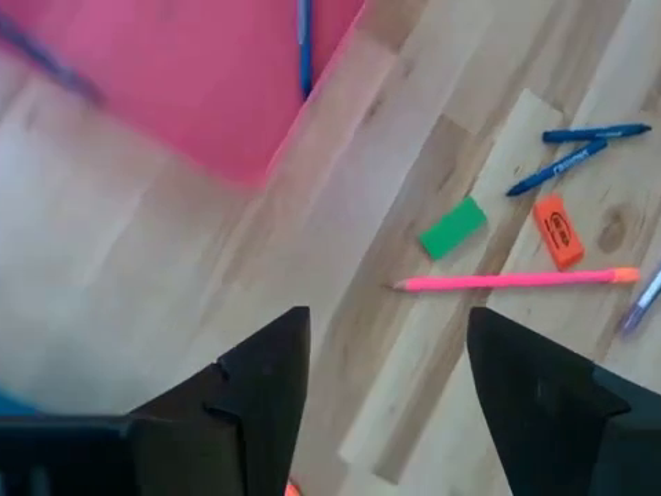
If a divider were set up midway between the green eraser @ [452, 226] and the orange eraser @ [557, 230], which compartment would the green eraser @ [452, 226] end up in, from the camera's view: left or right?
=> left
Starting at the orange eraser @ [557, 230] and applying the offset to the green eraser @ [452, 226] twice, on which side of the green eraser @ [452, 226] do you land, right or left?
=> left
